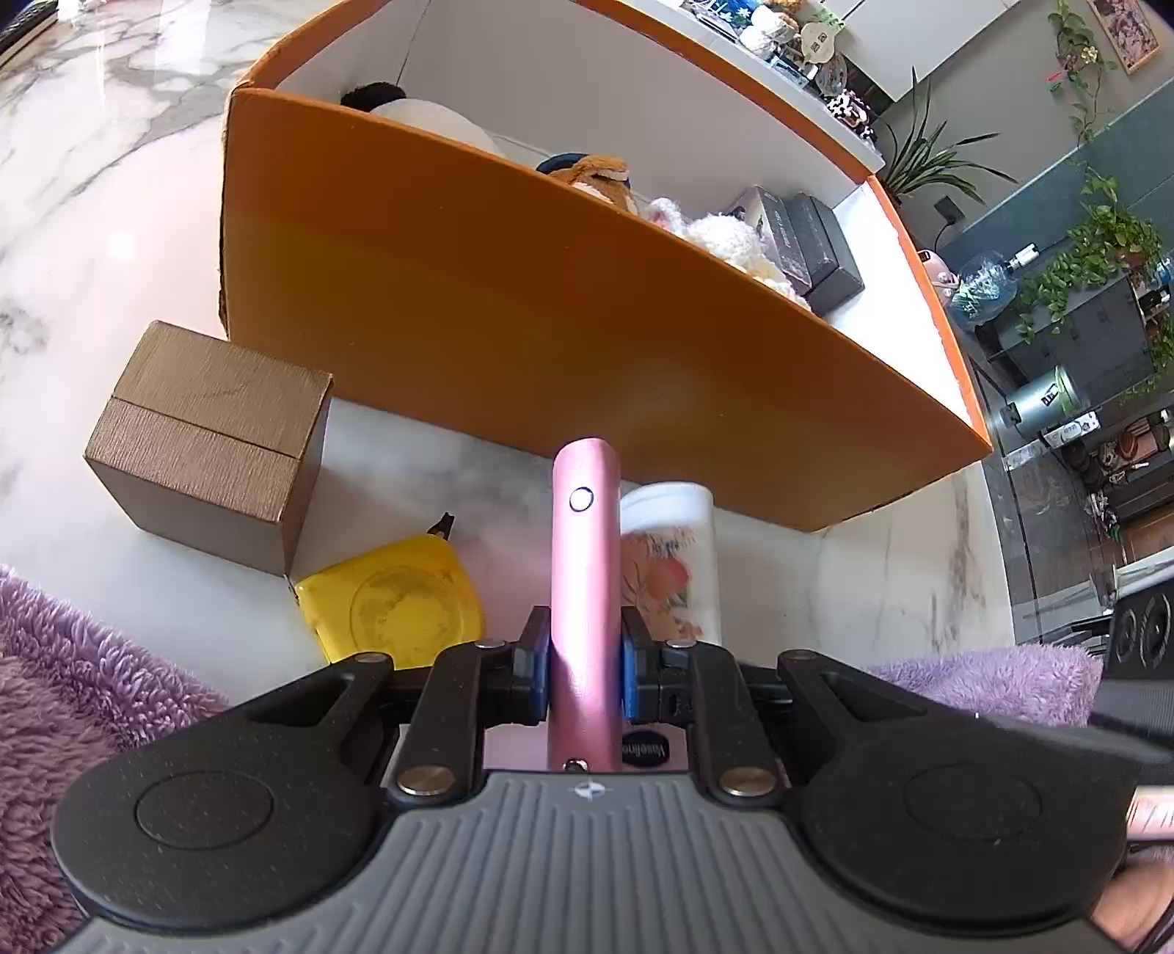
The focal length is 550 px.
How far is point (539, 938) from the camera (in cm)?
3.7
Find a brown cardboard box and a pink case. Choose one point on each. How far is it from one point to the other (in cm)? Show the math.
Brown cardboard box: at (205, 442), depth ≈ 10.8 cm
Pink case: at (585, 717), depth ≈ 10.9 cm
Offset in the image plane ≈ 10.9 cm
Depth offset = 10.9 - 10.8 = 0.1 cm
Distance = √(offset in the image plane² + depth offset²) = √(10.9² + 0.1²) = 10.9 cm
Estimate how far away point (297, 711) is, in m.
0.074
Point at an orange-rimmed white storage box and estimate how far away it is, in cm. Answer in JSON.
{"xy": [467, 293], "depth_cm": 13.8}
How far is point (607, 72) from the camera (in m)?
0.244
